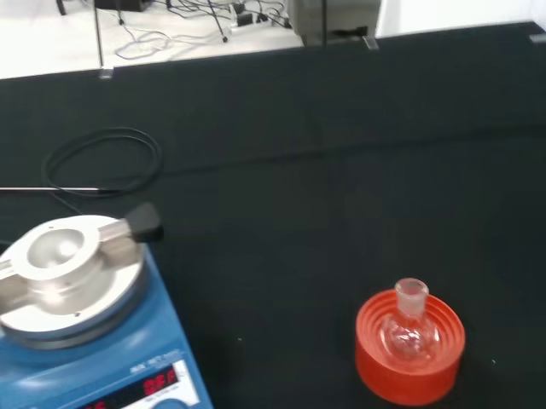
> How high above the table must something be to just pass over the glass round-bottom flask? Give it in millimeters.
99 millimeters
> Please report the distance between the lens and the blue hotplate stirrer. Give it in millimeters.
455 millimeters
